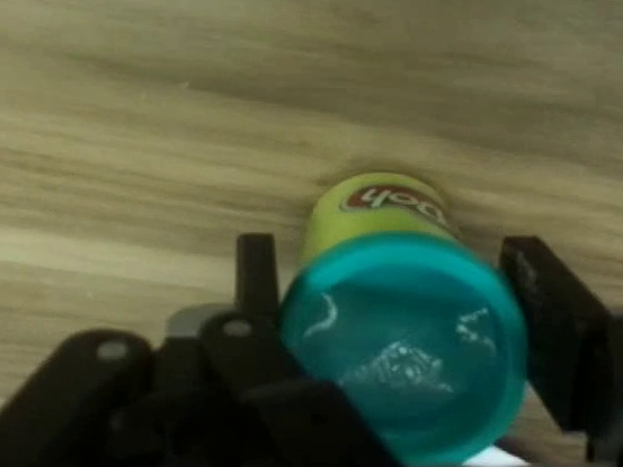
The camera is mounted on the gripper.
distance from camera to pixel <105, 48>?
19.5 cm
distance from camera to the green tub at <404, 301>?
15.6 cm
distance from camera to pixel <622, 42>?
19.1 cm
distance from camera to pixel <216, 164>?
20.7 cm
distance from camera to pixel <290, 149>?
20.5 cm
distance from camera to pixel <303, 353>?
16.1 cm
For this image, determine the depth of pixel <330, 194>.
20.0 cm
